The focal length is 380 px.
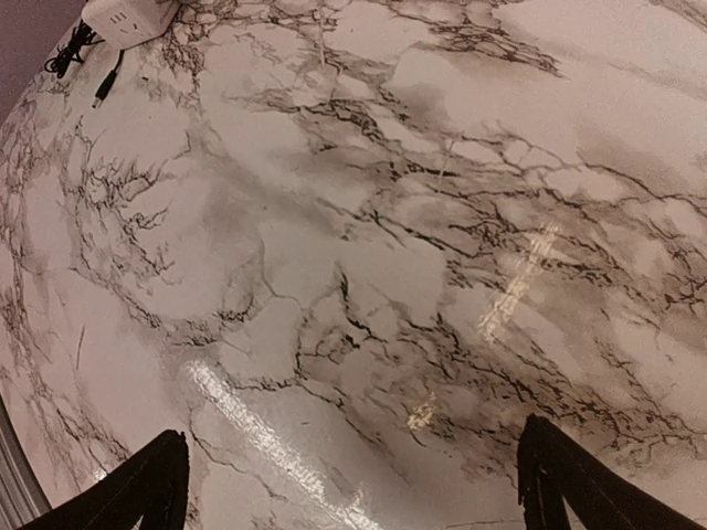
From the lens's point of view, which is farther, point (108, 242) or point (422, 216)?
point (108, 242)

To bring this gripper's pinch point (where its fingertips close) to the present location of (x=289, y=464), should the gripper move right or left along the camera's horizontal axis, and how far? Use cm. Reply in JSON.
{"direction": "left", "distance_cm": 2.3}

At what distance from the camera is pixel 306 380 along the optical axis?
0.142m

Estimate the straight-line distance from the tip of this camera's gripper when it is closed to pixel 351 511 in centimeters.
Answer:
5.3

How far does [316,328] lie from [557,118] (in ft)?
0.437

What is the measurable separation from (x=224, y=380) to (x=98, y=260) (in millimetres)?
118

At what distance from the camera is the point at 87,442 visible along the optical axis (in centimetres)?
17.0

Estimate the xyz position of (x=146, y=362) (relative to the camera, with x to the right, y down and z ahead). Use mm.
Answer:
(-98, 50, 168)

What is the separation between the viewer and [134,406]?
0.540ft

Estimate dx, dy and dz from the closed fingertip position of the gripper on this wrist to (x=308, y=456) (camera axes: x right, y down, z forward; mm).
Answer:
(-15, 23, 41)

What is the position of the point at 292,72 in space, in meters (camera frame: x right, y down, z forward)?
(-0.028, -0.101, 0.185)

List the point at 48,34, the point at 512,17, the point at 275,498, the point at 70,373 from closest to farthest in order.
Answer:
the point at 275,498
the point at 512,17
the point at 70,373
the point at 48,34

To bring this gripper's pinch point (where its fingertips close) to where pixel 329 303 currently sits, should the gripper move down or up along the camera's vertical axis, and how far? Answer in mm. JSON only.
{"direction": "up", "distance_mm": 36}

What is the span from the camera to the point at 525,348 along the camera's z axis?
0.121 metres

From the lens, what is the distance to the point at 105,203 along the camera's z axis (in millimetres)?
207

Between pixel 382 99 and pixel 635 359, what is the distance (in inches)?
5.93

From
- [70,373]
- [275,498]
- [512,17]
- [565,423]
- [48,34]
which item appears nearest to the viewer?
[565,423]

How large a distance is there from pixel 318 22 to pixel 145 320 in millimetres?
189

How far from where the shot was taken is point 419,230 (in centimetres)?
14.4

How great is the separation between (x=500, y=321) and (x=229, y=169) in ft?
0.463

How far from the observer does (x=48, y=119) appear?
0.281m

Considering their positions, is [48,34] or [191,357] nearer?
[191,357]

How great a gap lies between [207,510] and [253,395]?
0.208 feet

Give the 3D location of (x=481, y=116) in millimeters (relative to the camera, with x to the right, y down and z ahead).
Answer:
(58, -62, 147)

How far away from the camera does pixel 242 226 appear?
168mm

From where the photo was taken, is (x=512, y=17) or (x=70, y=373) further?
(x=70, y=373)

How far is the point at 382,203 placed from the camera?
151 millimetres
